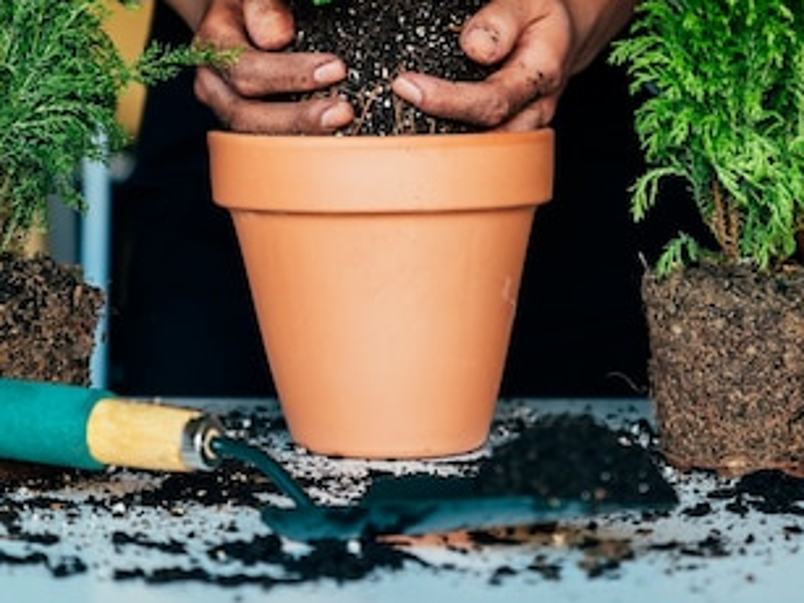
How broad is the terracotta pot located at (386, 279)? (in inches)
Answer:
roughly 5.4in
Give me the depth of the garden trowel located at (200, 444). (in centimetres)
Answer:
It's 110.6cm away.
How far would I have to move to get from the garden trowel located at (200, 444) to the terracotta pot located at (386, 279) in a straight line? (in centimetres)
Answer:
My estimate is 12.6cm.
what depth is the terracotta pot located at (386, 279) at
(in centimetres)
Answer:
Maybe 119.1cm.
